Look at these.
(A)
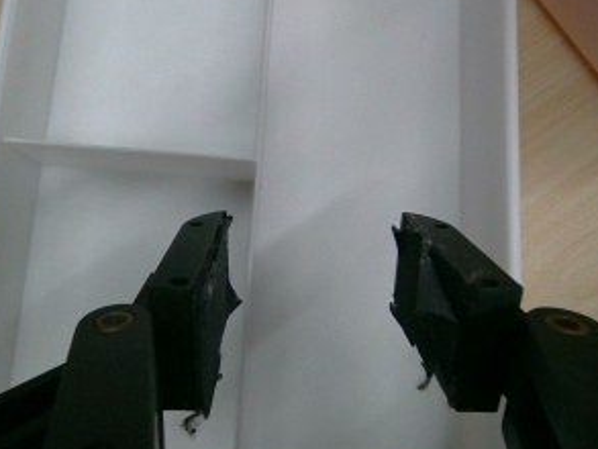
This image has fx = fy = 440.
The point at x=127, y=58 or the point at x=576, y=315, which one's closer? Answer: point at x=576, y=315
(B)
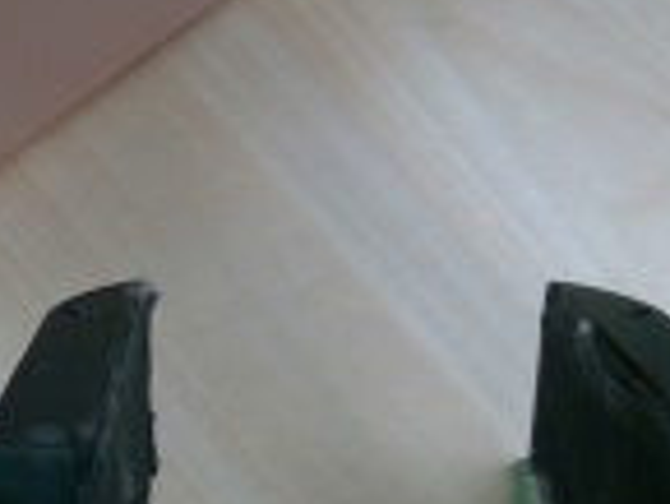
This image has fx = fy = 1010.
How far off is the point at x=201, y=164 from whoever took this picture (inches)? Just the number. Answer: 8.2
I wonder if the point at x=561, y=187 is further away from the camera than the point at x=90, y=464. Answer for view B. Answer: yes
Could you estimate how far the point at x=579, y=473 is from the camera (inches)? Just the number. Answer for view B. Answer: 3.6
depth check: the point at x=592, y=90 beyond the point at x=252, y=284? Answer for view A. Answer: yes
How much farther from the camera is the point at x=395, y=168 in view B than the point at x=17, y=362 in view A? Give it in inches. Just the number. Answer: 2.9
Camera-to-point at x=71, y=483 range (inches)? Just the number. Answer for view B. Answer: 2.7
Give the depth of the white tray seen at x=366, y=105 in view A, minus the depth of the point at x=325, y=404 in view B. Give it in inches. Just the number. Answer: -1.2
